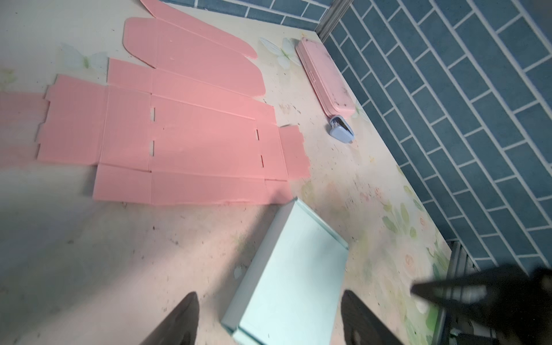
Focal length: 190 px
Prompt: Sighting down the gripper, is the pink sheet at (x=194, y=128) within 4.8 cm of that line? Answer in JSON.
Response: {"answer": false}

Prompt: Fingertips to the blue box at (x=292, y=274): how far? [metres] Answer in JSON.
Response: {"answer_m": 0.125}

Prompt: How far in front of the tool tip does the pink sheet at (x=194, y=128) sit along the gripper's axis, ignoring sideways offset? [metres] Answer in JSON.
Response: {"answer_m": 0.207}

